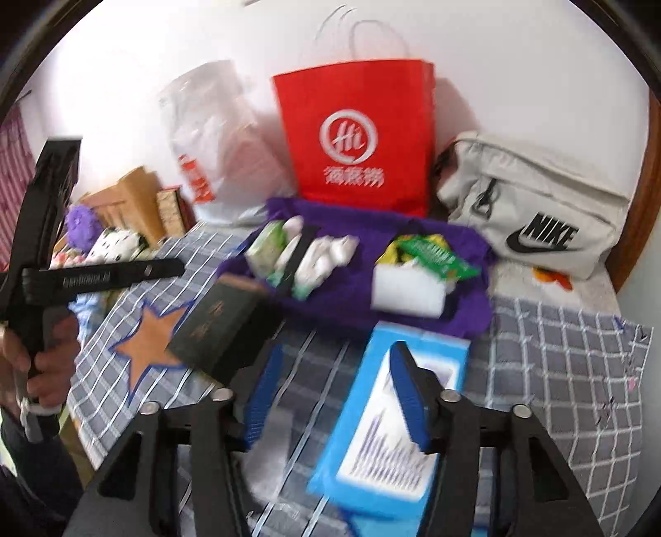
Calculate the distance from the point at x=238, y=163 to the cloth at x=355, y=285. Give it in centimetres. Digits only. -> 28
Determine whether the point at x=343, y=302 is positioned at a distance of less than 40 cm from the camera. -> yes
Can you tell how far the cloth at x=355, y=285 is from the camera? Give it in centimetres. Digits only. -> 34
